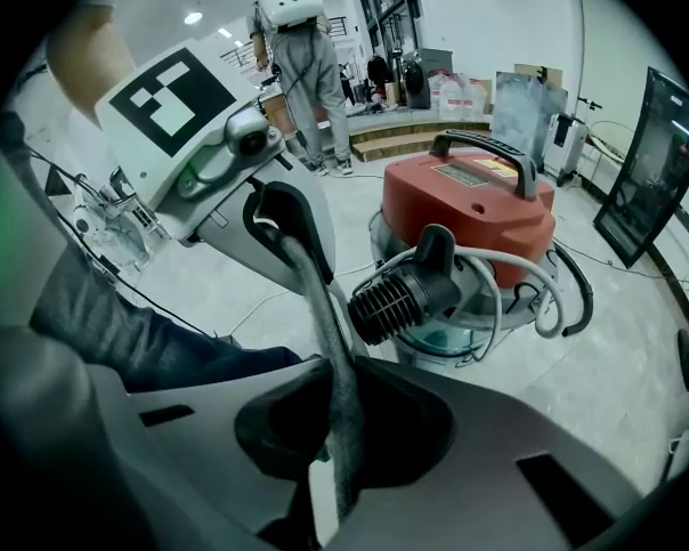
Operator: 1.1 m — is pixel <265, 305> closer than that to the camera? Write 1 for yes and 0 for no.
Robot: 1
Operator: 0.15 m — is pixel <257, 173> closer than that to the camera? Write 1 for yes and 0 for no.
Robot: 1
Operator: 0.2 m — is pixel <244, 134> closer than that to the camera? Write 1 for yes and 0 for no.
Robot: 1
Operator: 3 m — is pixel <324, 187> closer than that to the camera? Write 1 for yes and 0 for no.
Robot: 1
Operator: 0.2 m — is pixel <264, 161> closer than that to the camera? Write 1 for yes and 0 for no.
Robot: 1
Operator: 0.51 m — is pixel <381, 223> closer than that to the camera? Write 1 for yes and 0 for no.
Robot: 1
